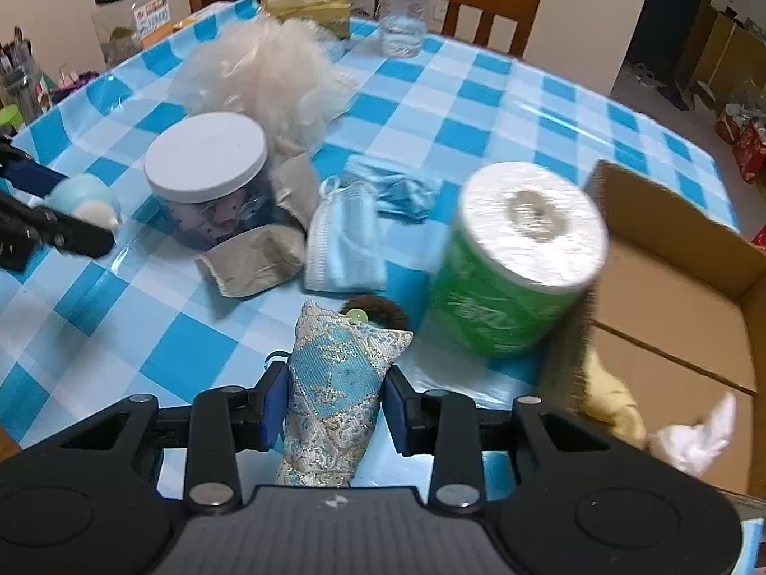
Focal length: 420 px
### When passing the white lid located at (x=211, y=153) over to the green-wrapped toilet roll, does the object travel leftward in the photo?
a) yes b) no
b) no

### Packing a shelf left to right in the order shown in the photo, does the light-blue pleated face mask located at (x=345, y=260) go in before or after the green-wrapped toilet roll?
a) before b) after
a) before

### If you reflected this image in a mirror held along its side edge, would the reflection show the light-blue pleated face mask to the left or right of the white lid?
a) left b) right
a) left

